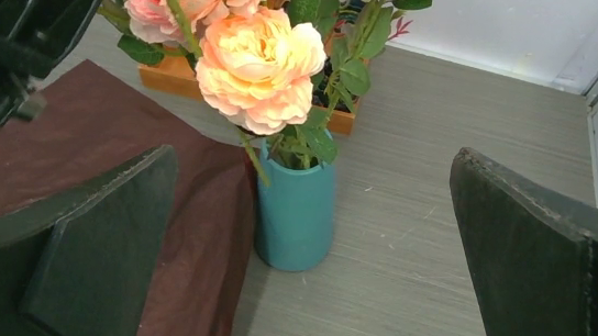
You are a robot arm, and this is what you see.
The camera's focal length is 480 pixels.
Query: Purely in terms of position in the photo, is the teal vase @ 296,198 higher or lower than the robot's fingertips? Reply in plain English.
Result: In the photo, the teal vase @ 296,198 appears lower than the robot's fingertips.
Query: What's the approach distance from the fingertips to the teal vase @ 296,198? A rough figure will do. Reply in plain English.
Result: Ignoring sideways offset, the teal vase @ 296,198 is ahead of the fingertips along the gripper's pointing direction by 15 centimetres.
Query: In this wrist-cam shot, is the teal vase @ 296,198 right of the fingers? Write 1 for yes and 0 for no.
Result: 0
